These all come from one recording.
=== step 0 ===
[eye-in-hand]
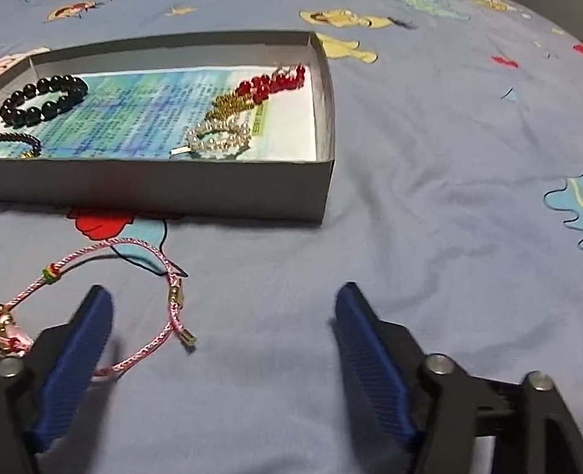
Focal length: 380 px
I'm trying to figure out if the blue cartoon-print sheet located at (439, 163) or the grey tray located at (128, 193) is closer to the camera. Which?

Between the grey tray located at (128, 193) and the blue cartoon-print sheet located at (439, 163), the nearer to the camera turns out to be the grey tray.

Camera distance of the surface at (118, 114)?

The camera is separated from the surface at (118, 114) by 254 millimeters.

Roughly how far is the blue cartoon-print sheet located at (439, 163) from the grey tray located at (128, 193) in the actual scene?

The 3D distance between the blue cartoon-print sheet located at (439, 163) and the grey tray located at (128, 193) comes to 183 millimeters.

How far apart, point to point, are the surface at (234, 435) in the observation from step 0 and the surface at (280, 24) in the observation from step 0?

In the real scene, the surface at (234, 435) in the observation from step 0 and the surface at (280, 24) in the observation from step 0 are separated by 455 millimeters, point to point.

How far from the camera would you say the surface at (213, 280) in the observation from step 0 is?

The estimated depth of the surface at (213, 280) in the observation from step 0 from the camera is 153 millimeters.

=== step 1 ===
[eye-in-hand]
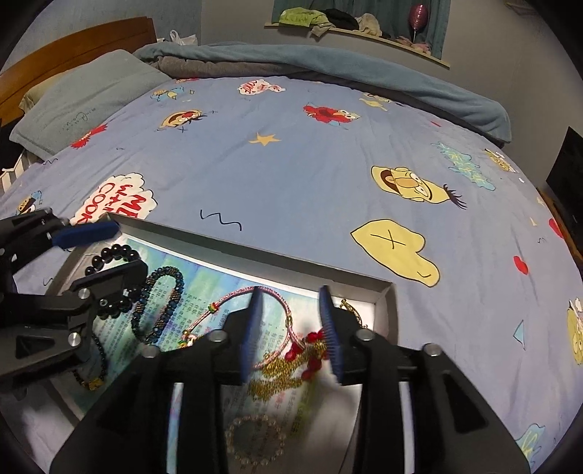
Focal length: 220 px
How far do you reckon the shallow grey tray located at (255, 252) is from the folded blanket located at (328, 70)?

The shallow grey tray located at (255, 252) and the folded blanket located at (328, 70) sit about 854 millimeters from each other.

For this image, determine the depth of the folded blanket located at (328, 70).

Judging by eye, the folded blanket located at (328, 70) is 673 millimeters from the camera.

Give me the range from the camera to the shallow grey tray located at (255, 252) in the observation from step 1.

The range from the camera to the shallow grey tray located at (255, 252) in the observation from step 1 is 163 millimeters.

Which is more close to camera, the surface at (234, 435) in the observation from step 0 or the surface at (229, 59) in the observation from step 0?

Between the surface at (234, 435) in the observation from step 0 and the surface at (229, 59) in the observation from step 0, the one that comes first in depth is the surface at (234, 435) in the observation from step 0.

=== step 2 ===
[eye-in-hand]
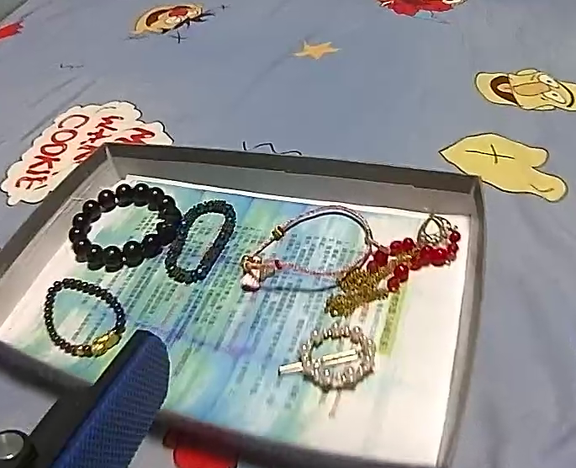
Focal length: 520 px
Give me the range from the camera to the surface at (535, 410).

The distance between the lens and the surface at (535, 410) is 226 millimeters.

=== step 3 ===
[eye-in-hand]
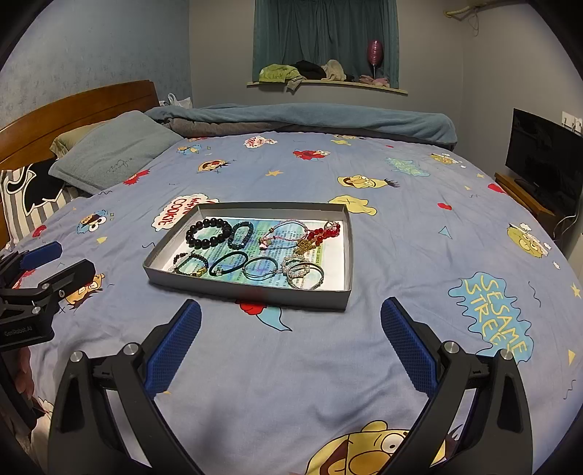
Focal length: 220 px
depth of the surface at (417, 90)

Relative to the camera, the surface at (417, 90) sits at a depth of 1617 millimeters.

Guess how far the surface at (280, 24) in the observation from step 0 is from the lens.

The distance between the lens and the surface at (280, 24) in the observation from step 0 is 421 millimeters.

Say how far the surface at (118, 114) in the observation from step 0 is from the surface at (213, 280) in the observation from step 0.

The Euclidean distance from the surface at (118, 114) in the observation from step 0 to the surface at (213, 280) in the observation from step 0 measures 180 millimeters.

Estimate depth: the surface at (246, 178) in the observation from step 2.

The distance between the lens and the surface at (246, 178) in the observation from step 2 is 373 millimeters.

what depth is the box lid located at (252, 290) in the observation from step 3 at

The range from the camera to the box lid located at (252, 290) in the observation from step 3 is 254 millimeters.

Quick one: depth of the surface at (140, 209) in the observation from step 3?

The surface at (140, 209) in the observation from step 3 has a depth from the camera of 484 millimeters.

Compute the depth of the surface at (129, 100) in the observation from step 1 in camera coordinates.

The distance between the lens and the surface at (129, 100) in the observation from step 1 is 552 millimeters.

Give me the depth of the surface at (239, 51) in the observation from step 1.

The distance from the camera to the surface at (239, 51) in the observation from step 1 comes out to 684 millimeters.

